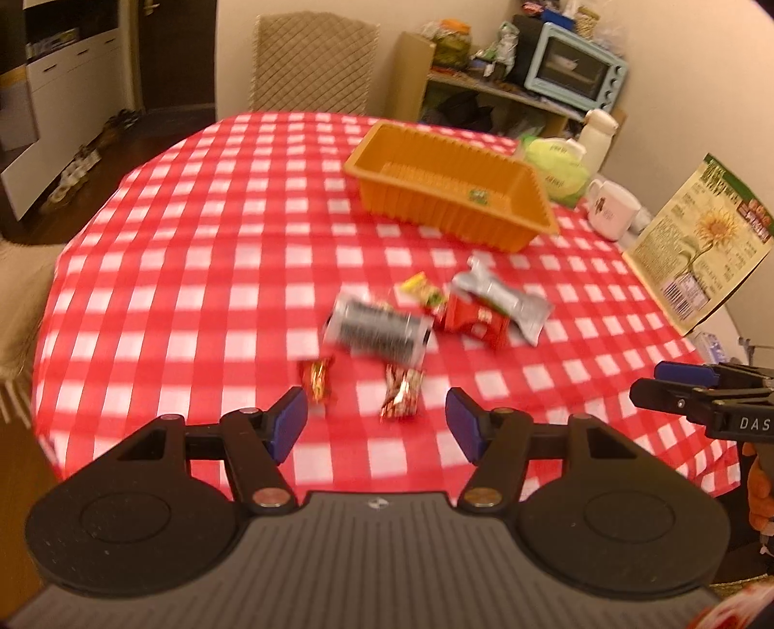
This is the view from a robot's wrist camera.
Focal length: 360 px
After mirroring the image left-to-right, which would appear higher, the white mug or the red snack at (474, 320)?
The white mug.
Suppose someone insists the red snack is not farther from the camera than the white mug. Are they wrong or right?
Right.
Turned a quarter turn counterclockwise, would the white mug sit above the red snack in the picture?
Yes.
Would sliding the white mug a little leftward in the image bring it nearer to the red snack?
Yes.
With only the camera's flash lighting them and equally reflective surfaces, which should I tell someone will look dimmer, the white mug or the red snack?
The white mug.
